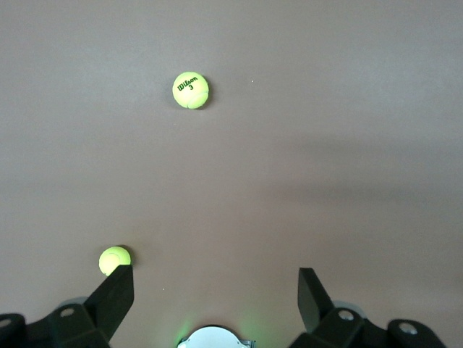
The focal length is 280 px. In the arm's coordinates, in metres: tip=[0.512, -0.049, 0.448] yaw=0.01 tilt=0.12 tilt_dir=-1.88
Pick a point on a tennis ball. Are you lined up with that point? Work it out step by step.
Tennis ball: pixel (190, 90)
Going straight down, the gripper lands at: (237, 163)
Gap right in the image ≈ -0.082 m
Gap up in the image ≈ 0.147 m
Image right, in the arm's axes = (cos(yaw), sin(yaw)) = (cos(0.01), sin(0.01)) = (1.000, 0.010)
Image up, in the arm's axes = (-sin(yaw), cos(yaw)) = (-0.010, 1.000)
Move = gap right × image right + gap up × image up = -0.082 × (1.000, 0.010) + 0.147 × (-0.010, 1.000) = (-0.083, 0.146) m
Target = tip + move = (0.512, -0.049) + (-0.083, 0.146) = (0.429, 0.097) m
Distance to move = √((-0.083)² + 0.146²) = 0.168 m
Lined up (within 0.02 m)? 0.168 ≥ 0.02, so no
